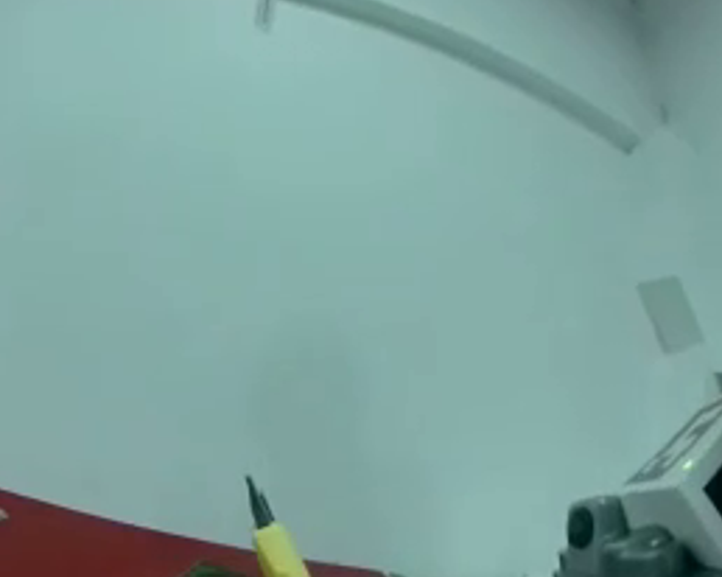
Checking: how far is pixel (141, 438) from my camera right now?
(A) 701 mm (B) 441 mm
A
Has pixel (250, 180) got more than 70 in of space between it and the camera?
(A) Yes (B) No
B
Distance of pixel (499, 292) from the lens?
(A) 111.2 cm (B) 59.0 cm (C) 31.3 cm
A
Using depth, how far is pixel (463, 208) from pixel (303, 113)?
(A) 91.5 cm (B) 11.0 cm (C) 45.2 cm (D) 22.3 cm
C
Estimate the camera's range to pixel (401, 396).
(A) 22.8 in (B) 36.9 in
B
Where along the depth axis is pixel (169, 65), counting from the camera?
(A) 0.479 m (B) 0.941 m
B
